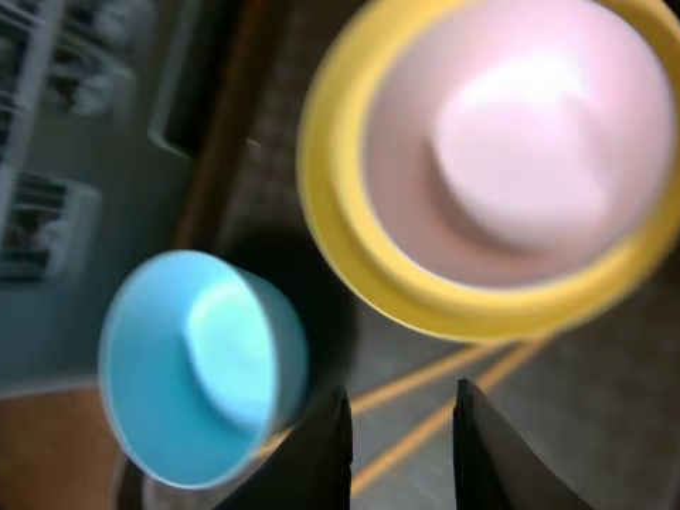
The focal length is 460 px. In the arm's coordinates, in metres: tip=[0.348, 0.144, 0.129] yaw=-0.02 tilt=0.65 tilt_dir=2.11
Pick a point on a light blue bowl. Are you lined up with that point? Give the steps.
Light blue bowl: pixel (203, 337)
Where the gripper would land if lowered straight down: (500, 355)
Offset right in the picture ~ -0.186 m
Offset up in the picture ~ 0.001 m
Picture right, in the arm's axes = (cos(yaw), sin(yaw)) = (cos(-0.02), sin(-0.02)) = (1.000, -0.020)
Picture up, in the arm's axes = (-sin(yaw), cos(yaw)) = (0.020, 1.000)
Move = offset right * picture right + offset up * picture up = -0.186 * (1.000, -0.020) + 0.001 * (0.020, 1.000) = (-0.186, 0.005) m
Target = tip + move = (0.348, 0.144) + (-0.186, 0.005) = (0.162, 0.149) m
Distance to move = sqrt((-0.186)**2 + 0.005**2) = 0.186 m
Lined up (within 0.02 m)? 0.186 >= 0.02, so no
